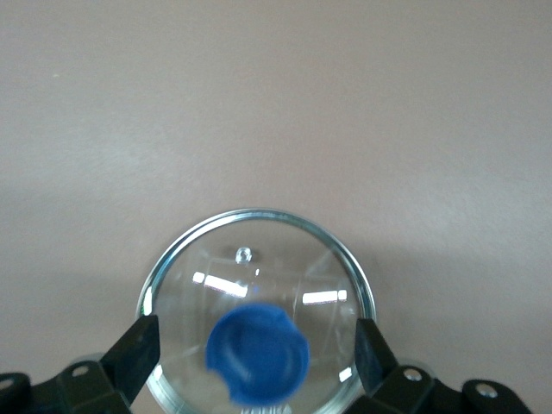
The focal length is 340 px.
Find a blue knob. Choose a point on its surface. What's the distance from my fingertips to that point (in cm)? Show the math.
Where the fingertips would meet: at (257, 337), depth ≈ 16.4 cm
Blue knob: at (256, 353), depth ≈ 19.0 cm
Ahead = object depth − fingertip depth = 19.0 − 16.4 = 2.6 cm
Right of the fingertips ≈ -0.2 cm
Down from the fingertips ≈ 1.9 cm
Total distance = √(ahead² + right² + down²) = √(2.6² + (-0.2)² + 1.9²) = 3.2 cm
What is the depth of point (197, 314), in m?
0.24
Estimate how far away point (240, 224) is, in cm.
24.4
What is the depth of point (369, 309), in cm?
24.7
